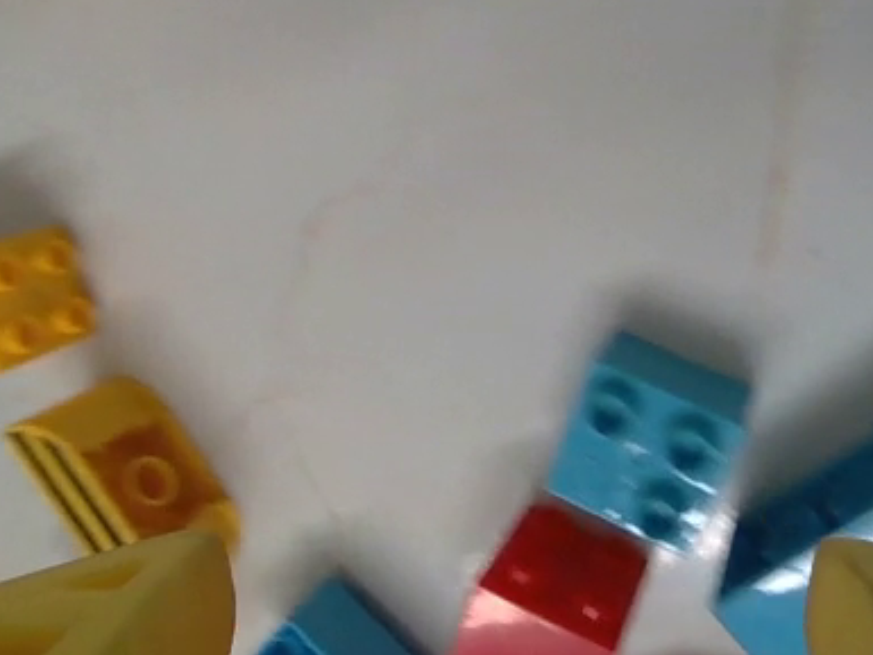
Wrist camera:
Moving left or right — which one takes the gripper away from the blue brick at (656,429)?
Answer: Left.
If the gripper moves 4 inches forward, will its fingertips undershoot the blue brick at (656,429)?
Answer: No.
